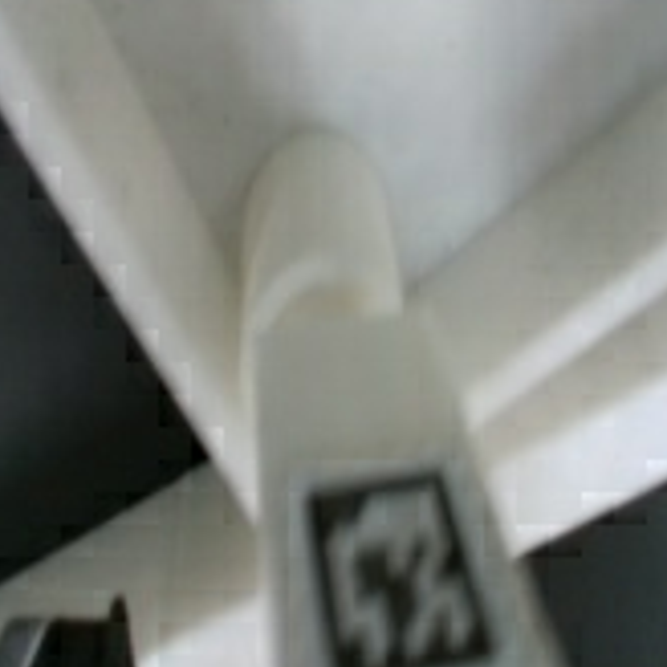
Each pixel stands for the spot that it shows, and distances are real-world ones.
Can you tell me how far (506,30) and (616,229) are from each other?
0.126 feet

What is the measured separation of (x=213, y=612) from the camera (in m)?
0.15

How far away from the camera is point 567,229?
0.15m

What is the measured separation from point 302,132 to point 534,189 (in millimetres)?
54

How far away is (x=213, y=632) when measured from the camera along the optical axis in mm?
154

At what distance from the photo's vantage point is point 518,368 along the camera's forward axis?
0.457 feet

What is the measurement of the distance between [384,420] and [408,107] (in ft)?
0.17

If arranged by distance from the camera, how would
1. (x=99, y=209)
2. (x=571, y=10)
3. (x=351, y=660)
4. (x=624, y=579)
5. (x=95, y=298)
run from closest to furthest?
(x=351, y=660) < (x=99, y=209) < (x=571, y=10) < (x=95, y=298) < (x=624, y=579)

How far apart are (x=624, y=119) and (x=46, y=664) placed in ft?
0.42

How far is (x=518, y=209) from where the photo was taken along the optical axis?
0.486 feet

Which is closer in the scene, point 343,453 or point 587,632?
point 343,453

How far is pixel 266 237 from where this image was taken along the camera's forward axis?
0.12 m

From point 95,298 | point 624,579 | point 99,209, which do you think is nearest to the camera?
point 99,209

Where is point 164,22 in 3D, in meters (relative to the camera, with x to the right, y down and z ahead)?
(-0.032, -0.033, 0.124)

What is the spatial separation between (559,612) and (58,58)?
0.18 metres

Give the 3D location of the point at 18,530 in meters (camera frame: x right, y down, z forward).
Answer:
(-0.085, 0.030, 0.179)

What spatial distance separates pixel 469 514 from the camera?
0.09 meters

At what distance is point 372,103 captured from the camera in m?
0.13

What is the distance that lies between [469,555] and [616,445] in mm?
71

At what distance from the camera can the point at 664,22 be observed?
133mm

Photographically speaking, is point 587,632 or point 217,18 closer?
point 217,18

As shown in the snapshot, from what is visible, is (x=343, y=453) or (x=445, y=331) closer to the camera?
(x=343, y=453)

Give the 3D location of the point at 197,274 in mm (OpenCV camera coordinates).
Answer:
(-27, -7, 129)
